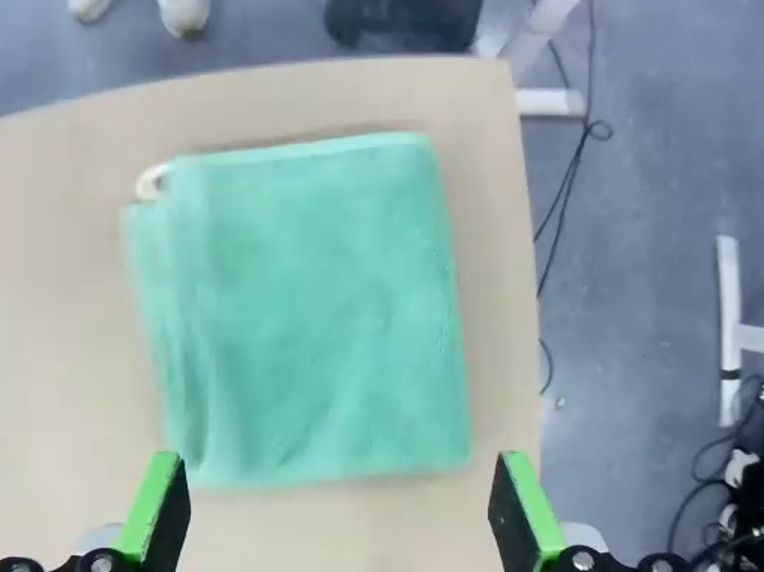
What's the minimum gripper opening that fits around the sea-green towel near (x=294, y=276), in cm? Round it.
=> Looks like 17 cm.
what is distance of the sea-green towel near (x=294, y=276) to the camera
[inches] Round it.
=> Close to 11 in.
